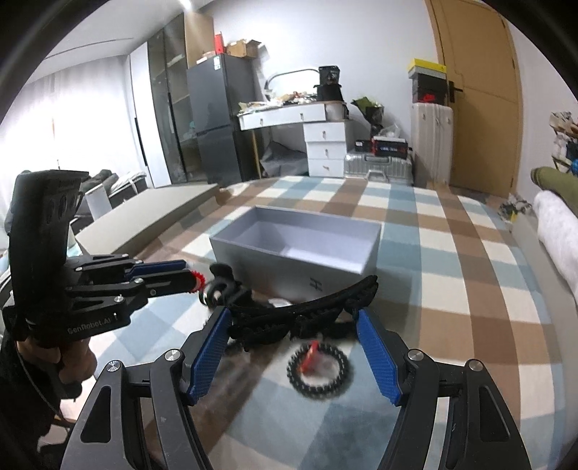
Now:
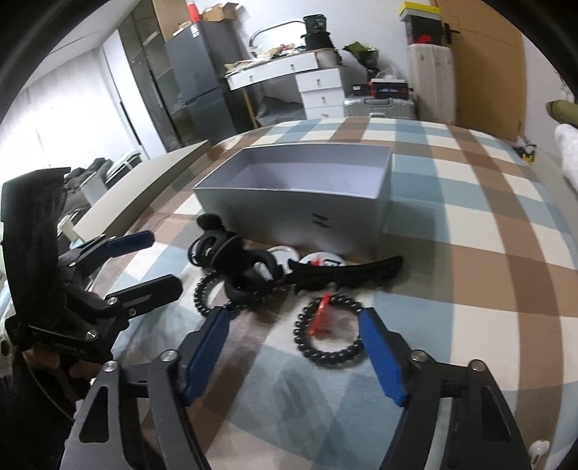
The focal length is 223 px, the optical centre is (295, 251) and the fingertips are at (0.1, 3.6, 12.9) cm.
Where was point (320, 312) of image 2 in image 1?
[309, 354]
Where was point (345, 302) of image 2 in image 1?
[330, 349]
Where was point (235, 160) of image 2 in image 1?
[246, 217]
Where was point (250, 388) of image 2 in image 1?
[248, 410]
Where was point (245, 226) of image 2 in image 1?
[251, 277]
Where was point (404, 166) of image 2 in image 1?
[391, 234]
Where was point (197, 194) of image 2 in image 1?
[212, 243]
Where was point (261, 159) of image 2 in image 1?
[268, 219]
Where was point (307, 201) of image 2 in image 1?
[307, 269]
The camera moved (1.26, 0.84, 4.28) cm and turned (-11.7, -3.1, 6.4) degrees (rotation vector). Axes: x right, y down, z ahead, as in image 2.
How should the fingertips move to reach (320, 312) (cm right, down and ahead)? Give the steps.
Match in image 1: (309, 354)
Lens distortion: too large to triangulate
Estimated depth ≈ 13.5 cm
Right of the camera = (x - centre x) * depth / focal length = (320 - 295) * 13.5 / 223 = 1.5 cm
Down from the camera = (y - centre y) * depth / focal length = (312 - 251) * 13.5 / 223 = 3.7 cm
From the fingertips = (right, down, depth) - fingertips = (1.5, 3.7, 13.5) - (0.1, 3.6, 12.9) = (1.4, 0.1, 0.6) cm
Is that point where the fingertips would close? maybe
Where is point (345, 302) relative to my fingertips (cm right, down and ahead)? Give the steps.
Match in image 1: (330, 349)
Lens distortion: small
Corrected for the turn = (330, 349) rotated by (11.7, 3.1, -6.4) degrees = (348, 295)
Disparity in y = 295 - 302 = -7 px, too small to triangulate
Estimated depth ≈ 14.9 cm
Right of the camera ≈ 3.5 cm
Down from the camera ≈ 3.5 cm
From the fingertips = (right, down, depth) - fingertips = (3.5, 3.5, 14.9) - (0.1, 3.6, 12.9) = (3.4, -0.1, 2.0) cm
Is that point where the fingertips would close? no
